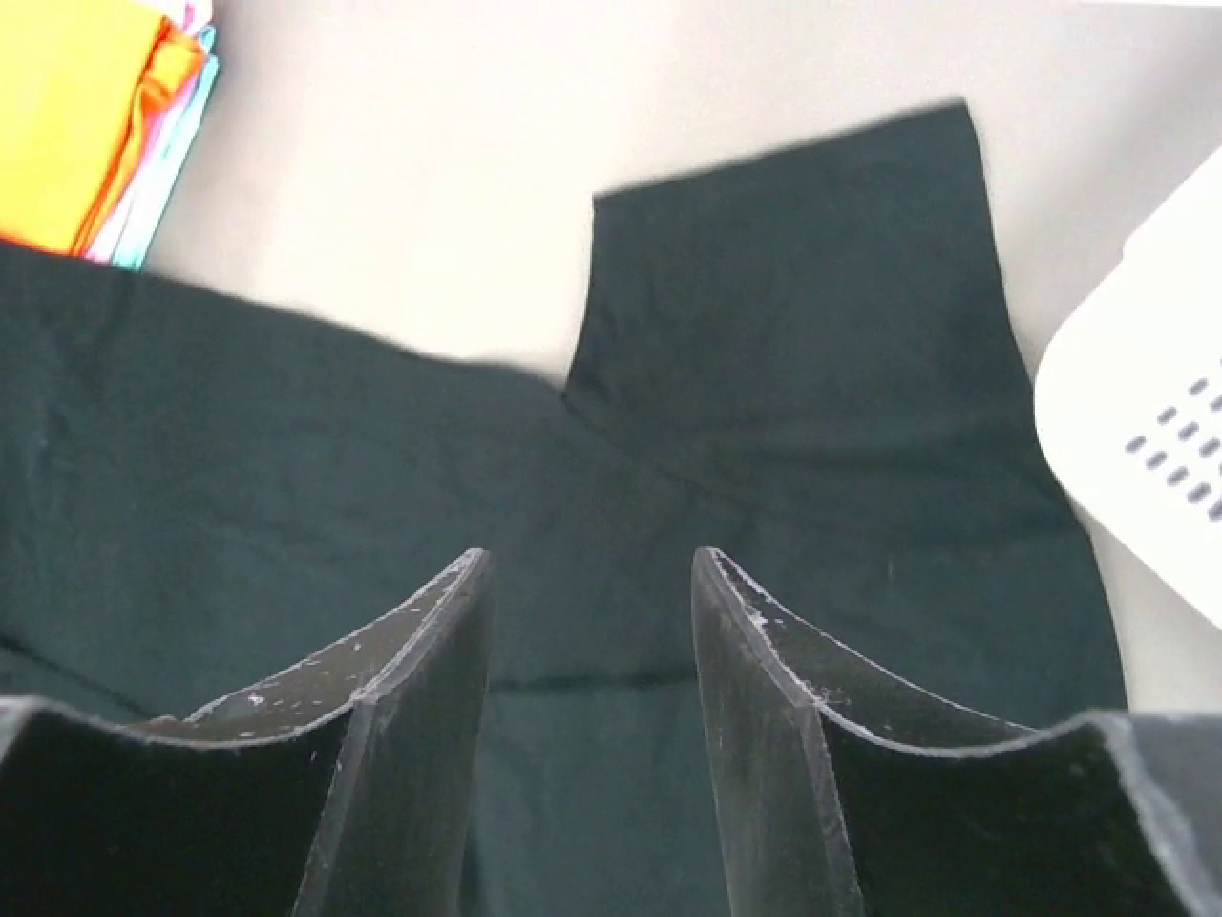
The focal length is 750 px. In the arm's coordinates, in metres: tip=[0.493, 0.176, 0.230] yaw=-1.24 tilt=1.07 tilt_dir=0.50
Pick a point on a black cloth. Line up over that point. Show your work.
Black cloth: pixel (235, 476)
Going straight down, the gripper lands at: (728, 582)
Offset right in the image ≈ -0.282 m
Offset up in the image ≈ 0.061 m
Image right, in the arm's axes = (cos(yaw), sin(yaw)) = (cos(-1.24), sin(-1.24)) = (0.325, -0.946)
Image up, in the arm's axes = (-sin(yaw), cos(yaw)) = (0.946, 0.325)
Move = offset right × image right + offset up × image up = -0.282 × (0.325, -0.946) + 0.061 × (0.946, 0.325) = (-0.034, 0.287) m
Target = tip + move = (0.493, 0.176) + (-0.034, 0.287) = (0.459, 0.463) m
Distance to move = √((-0.034)² + 0.287²) = 0.289 m
Lined up already (within 0.02 m)? 0.289 ≥ 0.02, so no
